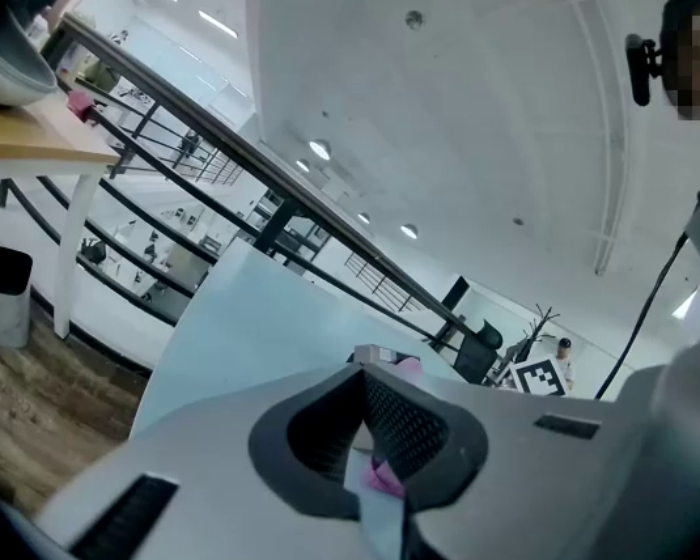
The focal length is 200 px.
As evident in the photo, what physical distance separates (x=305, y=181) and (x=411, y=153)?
4.325m

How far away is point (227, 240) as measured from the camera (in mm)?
5797

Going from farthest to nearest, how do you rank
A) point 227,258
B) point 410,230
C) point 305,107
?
1. point 410,230
2. point 305,107
3. point 227,258

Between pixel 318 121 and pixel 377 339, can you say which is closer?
pixel 377 339

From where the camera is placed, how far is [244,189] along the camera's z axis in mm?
5880

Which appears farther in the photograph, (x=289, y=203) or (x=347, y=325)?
(x=289, y=203)

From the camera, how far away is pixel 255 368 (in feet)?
0.779

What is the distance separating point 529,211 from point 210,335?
12.269 ft

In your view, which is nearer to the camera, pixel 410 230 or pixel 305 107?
pixel 305 107

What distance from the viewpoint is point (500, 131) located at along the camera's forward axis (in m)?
1.698

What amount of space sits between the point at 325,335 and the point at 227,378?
272 mm

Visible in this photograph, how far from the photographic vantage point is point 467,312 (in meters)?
5.374

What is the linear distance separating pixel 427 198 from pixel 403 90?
217.1 cm

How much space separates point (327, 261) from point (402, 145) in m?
5.765

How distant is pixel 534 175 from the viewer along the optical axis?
5.862 feet

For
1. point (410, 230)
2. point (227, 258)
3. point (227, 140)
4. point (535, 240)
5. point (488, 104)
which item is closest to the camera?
point (227, 258)

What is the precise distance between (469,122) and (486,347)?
2796 millimetres

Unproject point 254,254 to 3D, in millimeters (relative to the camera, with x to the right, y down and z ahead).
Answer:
(-298, -76, 587)

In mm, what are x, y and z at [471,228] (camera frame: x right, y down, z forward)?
(2486, -1034, 3518)

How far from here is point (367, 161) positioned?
4.118 m

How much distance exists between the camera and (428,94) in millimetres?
1923

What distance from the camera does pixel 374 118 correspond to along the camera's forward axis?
2886mm

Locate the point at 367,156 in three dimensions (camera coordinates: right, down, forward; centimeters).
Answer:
(35.1, -279.3, 395.0)
